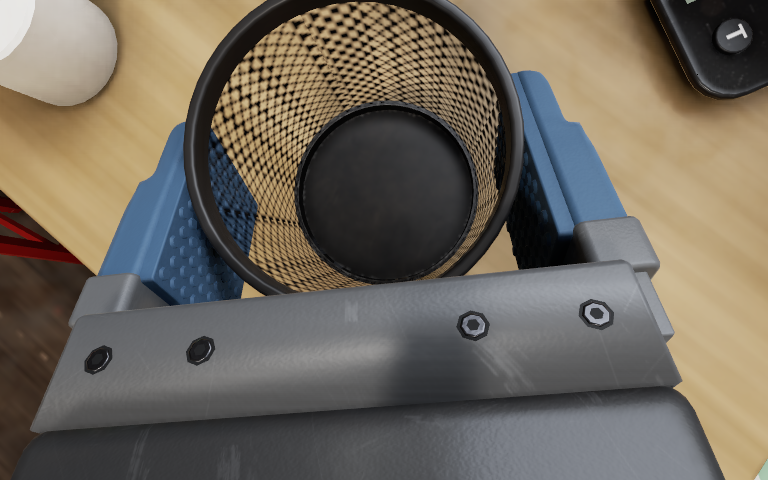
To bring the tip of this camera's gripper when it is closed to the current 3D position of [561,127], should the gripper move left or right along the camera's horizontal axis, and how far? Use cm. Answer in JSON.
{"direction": "right", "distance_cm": 4.6}

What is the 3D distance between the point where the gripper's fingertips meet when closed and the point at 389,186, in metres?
0.066

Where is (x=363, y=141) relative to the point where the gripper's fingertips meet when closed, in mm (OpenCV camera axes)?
(-3, -18, 67)

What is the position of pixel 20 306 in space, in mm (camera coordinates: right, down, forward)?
(-947, 173, 1099)

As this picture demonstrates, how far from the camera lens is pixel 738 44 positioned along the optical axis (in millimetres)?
212

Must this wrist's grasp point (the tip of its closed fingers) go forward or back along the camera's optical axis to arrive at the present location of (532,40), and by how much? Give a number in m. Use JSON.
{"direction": "forward", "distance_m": 0.114}

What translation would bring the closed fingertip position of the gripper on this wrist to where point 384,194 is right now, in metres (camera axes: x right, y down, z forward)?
(0.007, 0.007, 0.065)

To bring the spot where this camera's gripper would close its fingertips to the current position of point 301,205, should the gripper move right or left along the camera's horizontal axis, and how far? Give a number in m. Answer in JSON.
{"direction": "left", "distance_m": 0.031}

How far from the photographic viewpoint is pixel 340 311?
6.8 cm

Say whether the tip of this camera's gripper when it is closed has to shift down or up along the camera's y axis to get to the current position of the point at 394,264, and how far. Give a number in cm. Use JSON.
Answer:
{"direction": "down", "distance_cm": 3.9}

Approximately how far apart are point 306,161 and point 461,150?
0.230ft

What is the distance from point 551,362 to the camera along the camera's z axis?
0.192 ft

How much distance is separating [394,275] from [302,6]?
118mm

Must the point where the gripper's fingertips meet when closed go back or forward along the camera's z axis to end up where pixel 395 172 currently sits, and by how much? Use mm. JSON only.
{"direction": "forward", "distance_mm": 65}

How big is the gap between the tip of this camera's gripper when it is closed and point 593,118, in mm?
171

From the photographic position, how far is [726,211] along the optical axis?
23.0cm

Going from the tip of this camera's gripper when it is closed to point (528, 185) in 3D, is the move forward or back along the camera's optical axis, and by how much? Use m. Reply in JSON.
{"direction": "back", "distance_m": 0.033}

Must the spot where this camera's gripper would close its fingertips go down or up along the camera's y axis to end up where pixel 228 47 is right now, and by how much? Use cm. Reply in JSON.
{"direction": "up", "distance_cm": 1.9}

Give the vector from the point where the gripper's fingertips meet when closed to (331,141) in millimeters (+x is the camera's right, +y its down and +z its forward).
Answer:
(-18, -18, 68)
